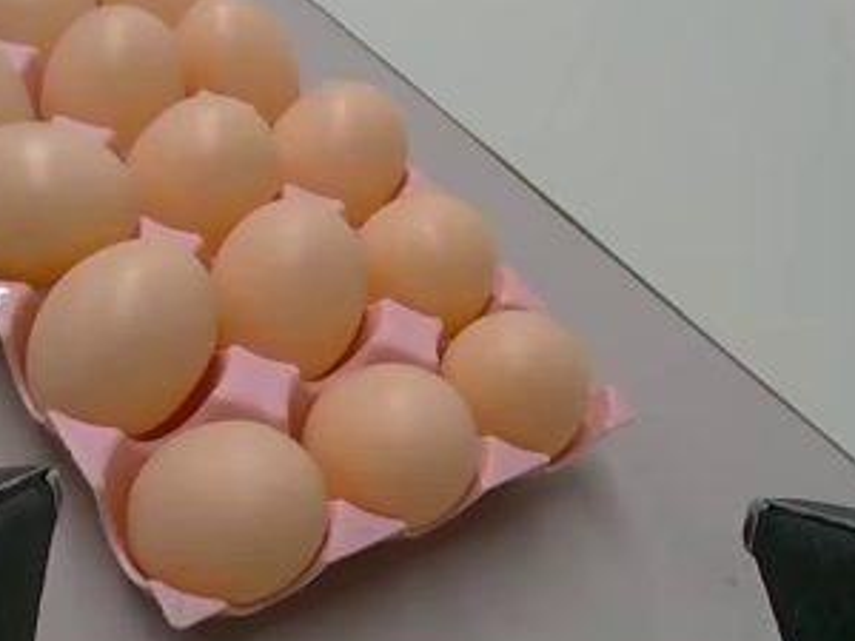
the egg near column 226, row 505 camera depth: 22.8 cm
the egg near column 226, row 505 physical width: 4.2 cm
